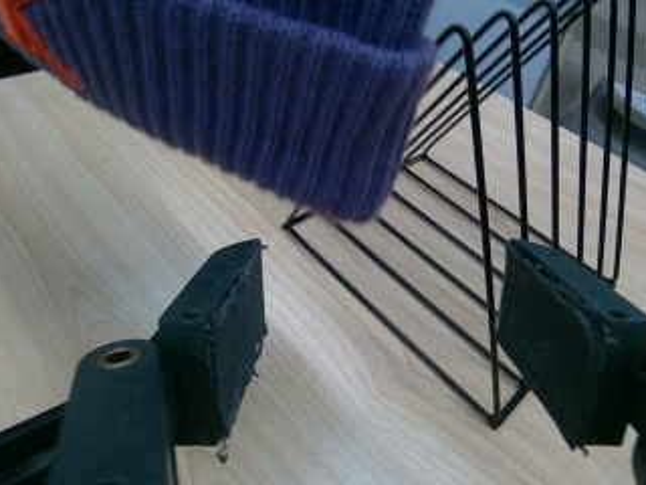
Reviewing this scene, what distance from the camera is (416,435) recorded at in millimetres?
230

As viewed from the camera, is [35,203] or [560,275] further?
[35,203]

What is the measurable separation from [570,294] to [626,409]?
0.020 meters

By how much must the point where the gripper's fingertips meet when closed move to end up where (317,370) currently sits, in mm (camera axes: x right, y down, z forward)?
(-17, 67, 140)

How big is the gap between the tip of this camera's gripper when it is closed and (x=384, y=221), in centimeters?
22.8

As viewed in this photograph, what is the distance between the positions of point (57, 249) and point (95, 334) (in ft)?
0.253

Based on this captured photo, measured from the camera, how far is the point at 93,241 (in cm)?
30.5

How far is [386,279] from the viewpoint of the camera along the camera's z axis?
0.300 m

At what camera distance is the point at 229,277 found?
83mm

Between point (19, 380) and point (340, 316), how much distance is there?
0.579 feet

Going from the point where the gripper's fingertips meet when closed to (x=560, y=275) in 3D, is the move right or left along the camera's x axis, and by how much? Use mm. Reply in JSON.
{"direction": "right", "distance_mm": 30}

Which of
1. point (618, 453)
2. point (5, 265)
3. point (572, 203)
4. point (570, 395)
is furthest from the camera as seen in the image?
point (572, 203)

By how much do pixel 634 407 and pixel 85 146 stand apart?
407 mm

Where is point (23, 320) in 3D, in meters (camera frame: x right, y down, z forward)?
(-0.172, 0.045, 0.261)

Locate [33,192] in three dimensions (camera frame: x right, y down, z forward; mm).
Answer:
(-212, -36, 332)

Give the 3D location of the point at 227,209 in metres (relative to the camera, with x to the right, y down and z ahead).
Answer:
(-0.072, -0.025, 0.336)

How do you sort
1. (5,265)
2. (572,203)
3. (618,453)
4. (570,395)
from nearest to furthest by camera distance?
1. (570,395)
2. (618,453)
3. (5,265)
4. (572,203)

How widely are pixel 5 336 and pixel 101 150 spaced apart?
17.4 cm

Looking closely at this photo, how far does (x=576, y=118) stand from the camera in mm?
1630

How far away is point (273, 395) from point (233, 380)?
0.173 metres

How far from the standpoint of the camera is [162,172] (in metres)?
0.359

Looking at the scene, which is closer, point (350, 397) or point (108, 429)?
point (108, 429)

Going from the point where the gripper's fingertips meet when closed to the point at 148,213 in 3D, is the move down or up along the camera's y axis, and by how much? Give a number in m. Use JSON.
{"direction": "up", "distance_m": 0.028}

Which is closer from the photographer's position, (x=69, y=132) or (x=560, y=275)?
(x=560, y=275)

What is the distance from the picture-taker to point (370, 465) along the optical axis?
0.718ft

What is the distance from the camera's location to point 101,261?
11.58 inches

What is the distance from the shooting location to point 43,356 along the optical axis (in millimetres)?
247
